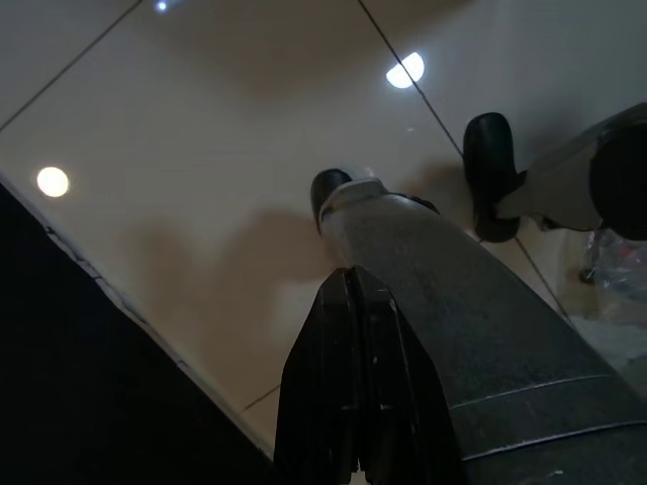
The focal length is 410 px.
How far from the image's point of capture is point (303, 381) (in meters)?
0.076

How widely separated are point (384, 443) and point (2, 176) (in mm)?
674

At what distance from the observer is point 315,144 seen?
579mm

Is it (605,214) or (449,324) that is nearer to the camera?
(449,324)

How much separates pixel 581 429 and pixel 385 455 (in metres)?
0.051

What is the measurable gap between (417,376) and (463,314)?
0.178 feet

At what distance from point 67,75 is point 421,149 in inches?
19.22

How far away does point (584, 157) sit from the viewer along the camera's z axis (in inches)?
13.13

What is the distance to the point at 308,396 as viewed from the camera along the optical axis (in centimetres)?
7.2

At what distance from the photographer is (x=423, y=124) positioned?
58.6 cm

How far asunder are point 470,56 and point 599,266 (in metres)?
0.358

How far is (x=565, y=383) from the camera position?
0.100 m

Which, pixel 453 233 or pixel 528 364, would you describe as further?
pixel 453 233

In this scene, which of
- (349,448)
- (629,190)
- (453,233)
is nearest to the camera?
(349,448)

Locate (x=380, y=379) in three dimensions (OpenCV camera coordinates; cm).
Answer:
(0.9, 2.4, 7.2)

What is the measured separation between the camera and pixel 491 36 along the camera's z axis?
0.555 meters

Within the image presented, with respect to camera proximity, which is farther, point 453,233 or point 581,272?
point 581,272

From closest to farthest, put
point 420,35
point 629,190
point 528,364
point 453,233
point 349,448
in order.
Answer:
point 349,448 → point 528,364 → point 453,233 → point 629,190 → point 420,35

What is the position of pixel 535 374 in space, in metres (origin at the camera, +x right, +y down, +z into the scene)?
(0.052, 0.034, 0.103)

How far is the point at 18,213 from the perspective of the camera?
1.839ft

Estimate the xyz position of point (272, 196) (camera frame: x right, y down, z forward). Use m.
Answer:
(-0.079, -0.064, 0.591)

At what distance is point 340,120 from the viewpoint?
1.884ft
